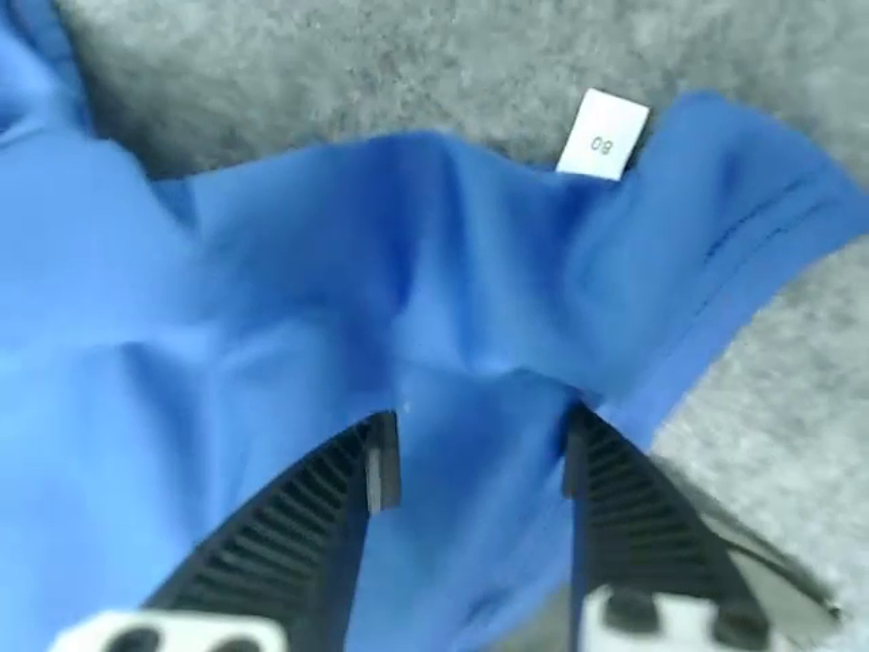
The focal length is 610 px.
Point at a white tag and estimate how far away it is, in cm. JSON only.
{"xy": [600, 136], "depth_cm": 12.7}
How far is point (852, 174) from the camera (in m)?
0.129
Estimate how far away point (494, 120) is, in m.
0.125
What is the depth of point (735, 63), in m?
0.121
